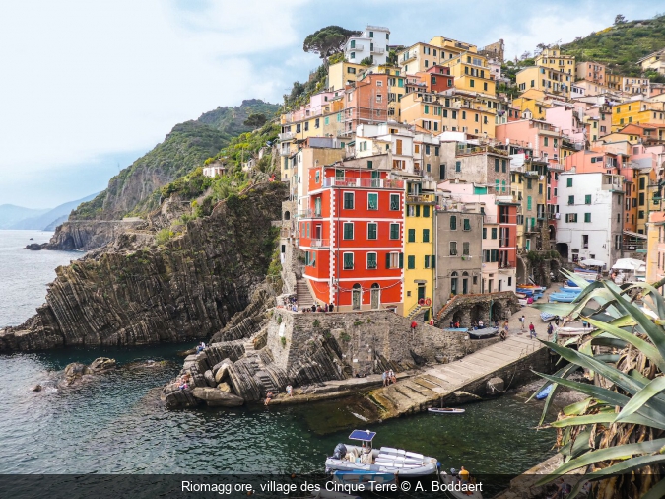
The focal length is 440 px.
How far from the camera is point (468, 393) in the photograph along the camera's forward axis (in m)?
34.4

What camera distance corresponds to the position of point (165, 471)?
26203 mm

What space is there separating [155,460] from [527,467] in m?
22.3

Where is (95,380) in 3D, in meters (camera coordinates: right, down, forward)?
(-22.41, 12.32, 41.53)

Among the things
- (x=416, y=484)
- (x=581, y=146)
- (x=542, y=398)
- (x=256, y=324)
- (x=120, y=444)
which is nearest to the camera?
(x=416, y=484)

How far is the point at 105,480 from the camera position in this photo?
84.3 feet

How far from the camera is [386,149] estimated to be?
5234cm

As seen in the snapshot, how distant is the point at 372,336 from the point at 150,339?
32.8 meters

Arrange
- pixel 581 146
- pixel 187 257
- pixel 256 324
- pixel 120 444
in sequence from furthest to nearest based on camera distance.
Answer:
pixel 581 146 > pixel 187 257 > pixel 256 324 > pixel 120 444

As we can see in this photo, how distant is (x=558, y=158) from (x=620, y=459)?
221ft

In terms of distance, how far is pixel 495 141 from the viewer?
63969mm

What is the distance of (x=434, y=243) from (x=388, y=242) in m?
5.11

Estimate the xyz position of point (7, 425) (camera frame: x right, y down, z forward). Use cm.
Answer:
(-2422, 1310, 3278)

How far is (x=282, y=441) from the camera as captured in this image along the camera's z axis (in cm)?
2923

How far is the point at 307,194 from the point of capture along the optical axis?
156 feet

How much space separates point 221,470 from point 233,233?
138ft

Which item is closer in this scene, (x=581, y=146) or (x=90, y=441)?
(x=90, y=441)

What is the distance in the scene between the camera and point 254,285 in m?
63.4

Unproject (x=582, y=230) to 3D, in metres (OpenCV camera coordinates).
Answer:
(34.71, -2.66, 61.03)

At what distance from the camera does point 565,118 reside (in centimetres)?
7738

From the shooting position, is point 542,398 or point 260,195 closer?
point 542,398

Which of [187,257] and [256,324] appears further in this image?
[187,257]

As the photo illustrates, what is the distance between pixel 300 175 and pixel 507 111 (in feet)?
150
